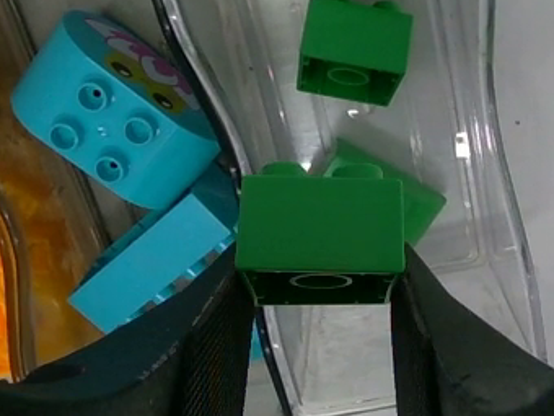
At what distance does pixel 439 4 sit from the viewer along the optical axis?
20.8 centimetres

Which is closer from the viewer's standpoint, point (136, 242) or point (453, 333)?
point (453, 333)

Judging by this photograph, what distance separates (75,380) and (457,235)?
0.629 feet

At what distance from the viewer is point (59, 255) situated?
0.251 m

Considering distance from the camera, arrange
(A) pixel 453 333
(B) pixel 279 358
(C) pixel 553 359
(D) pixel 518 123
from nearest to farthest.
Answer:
(A) pixel 453 333 < (B) pixel 279 358 < (D) pixel 518 123 < (C) pixel 553 359

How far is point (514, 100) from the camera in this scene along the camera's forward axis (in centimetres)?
21.8

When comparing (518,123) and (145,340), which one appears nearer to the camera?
(145,340)

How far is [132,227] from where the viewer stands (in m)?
0.237

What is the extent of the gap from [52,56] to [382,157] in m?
0.114

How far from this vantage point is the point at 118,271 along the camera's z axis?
0.227 m

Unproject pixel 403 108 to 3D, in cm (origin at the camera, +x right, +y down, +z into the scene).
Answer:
(4.5, -3.6, 22.4)

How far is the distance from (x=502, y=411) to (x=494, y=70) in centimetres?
19.3

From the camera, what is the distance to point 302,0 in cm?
21.3

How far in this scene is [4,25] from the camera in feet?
0.741

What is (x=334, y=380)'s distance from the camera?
0.694ft

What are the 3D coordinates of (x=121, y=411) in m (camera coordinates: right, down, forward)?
(-0.015, 0.020, 0.064)

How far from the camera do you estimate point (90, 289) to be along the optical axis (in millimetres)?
232

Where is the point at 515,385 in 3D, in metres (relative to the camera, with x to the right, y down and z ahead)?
(0.027, 0.020, 0.069)

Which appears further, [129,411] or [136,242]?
[136,242]

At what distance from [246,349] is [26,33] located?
0.153 m

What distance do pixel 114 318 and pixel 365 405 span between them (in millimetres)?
94

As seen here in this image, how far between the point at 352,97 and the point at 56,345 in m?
0.138

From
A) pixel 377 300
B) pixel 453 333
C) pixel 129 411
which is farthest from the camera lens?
pixel 377 300
